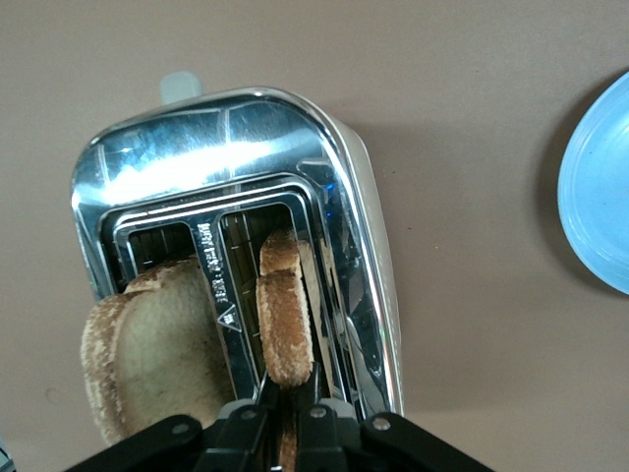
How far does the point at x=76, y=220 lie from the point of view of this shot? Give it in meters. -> 0.201 meters
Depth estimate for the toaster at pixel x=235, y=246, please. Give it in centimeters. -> 19.3 centimeters
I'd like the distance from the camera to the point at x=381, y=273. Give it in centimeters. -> 19.8 centimeters
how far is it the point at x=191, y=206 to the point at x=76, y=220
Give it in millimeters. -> 70 millimeters
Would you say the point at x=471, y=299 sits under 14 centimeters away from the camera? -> No
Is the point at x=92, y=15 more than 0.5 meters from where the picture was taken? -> No
